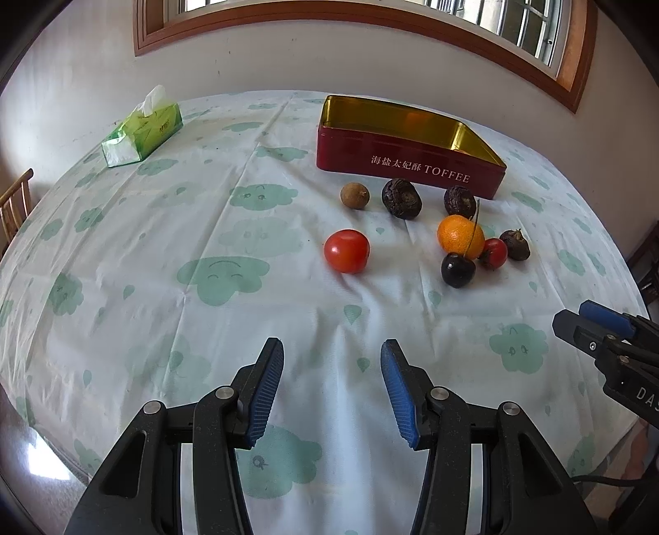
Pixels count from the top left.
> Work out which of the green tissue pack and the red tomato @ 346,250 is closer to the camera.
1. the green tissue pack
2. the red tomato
2. the red tomato
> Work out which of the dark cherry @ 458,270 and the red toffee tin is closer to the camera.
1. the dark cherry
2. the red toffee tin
1. the dark cherry
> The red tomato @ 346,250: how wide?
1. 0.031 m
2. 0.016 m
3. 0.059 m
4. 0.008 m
1. 0.031 m
